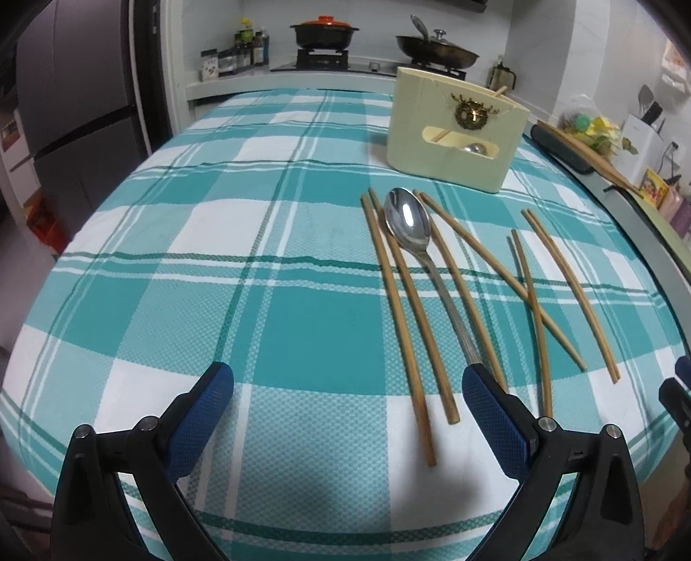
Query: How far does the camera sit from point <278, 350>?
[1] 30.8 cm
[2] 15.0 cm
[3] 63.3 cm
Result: 2
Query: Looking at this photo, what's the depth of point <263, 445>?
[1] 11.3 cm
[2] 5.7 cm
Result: 1
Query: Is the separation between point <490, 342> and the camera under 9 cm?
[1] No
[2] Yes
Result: 1
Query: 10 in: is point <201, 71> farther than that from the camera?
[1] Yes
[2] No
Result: 1
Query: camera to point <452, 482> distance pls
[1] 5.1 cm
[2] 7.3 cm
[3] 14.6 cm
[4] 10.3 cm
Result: 4
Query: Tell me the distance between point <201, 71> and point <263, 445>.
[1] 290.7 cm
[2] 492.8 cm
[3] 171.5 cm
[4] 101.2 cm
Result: 4
